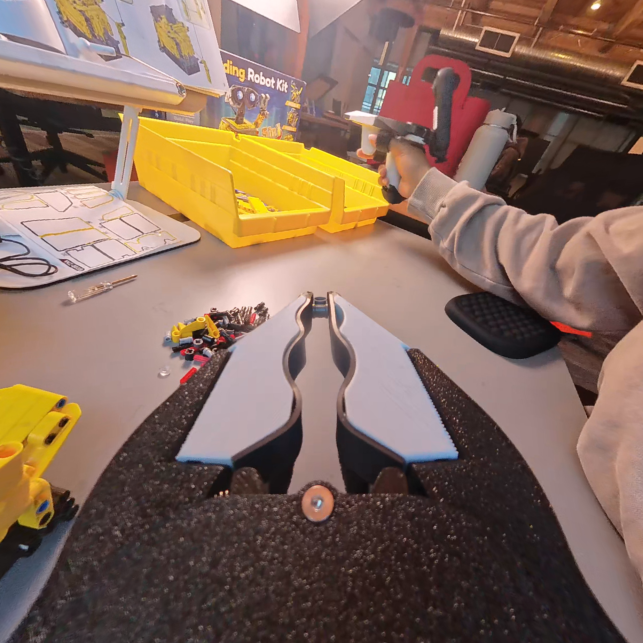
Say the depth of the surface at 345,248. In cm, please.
51.6 cm from the camera.

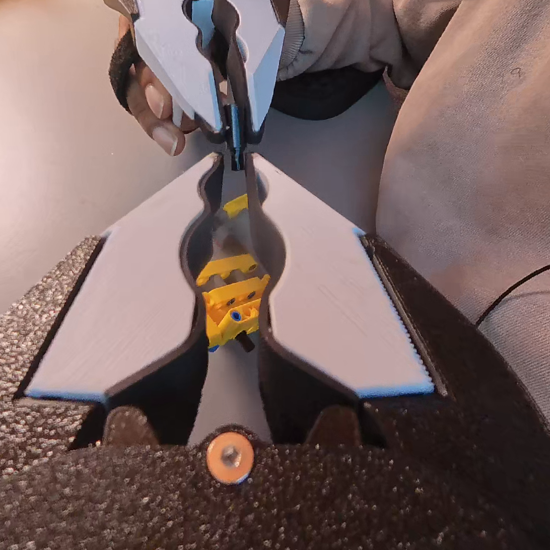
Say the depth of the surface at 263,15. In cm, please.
16.6 cm from the camera.

